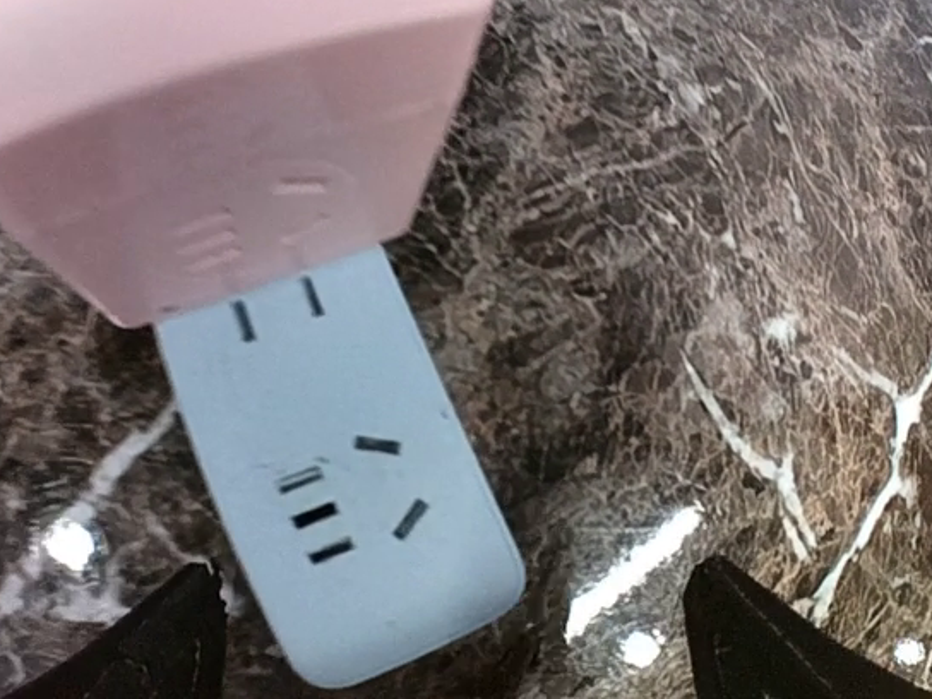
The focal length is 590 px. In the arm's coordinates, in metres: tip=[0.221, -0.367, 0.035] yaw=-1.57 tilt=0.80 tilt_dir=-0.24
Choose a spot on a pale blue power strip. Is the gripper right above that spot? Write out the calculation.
Pale blue power strip: at (370, 537)
Spot straight below the gripper: (463, 601)
Offset right in the picture ≈ -0.016 m
Offset up in the picture ≈ 0.012 m
Picture right, in the arm's axes = (cos(yaw), sin(yaw)) = (cos(-1.57), sin(-1.57)) = (0.001, -1.000)
Picture up, in the arm's axes = (-sin(yaw), cos(yaw)) = (1.000, 0.001)
Move = offset right * picture right + offset up * picture up = -0.016 * (0.001, -1.000) + 0.012 * (1.000, 0.001) = (0.012, 0.016) m
Target = tip + move = (0.221, -0.367) + (0.012, 0.016) = (0.233, -0.351) m
Distance to move = sqrt(0.012^2 + 0.016^2) = 0.02000 m
Lined up (within 0.02 m)? 0.02000 >= 0.02, so no
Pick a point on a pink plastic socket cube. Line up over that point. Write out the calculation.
Pink plastic socket cube: at (199, 77)
Spot straight below the gripper: (463, 601)
Offset right in the picture ≈ -0.038 m
Offset up in the picture ≈ 0.054 m
Picture right, in the arm's axes = (cos(yaw), sin(yaw)) = (cos(-1.57), sin(-1.57)) = (0.001, -1.000)
Picture up, in the arm's axes = (-sin(yaw), cos(yaw)) = (1.000, 0.001)
Move = offset right * picture right + offset up * picture up = -0.038 * (0.001, -1.000) + 0.054 * (1.000, 0.001) = (0.054, 0.038) m
Target = tip + move = (0.221, -0.367) + (0.054, 0.038) = (0.275, -0.329) m
Distance to move = sqrt(0.054^2 + 0.038^2) = 0.066 m
Lined up before the move (within 0.02 m)? 0.066 >= 0.02, so no
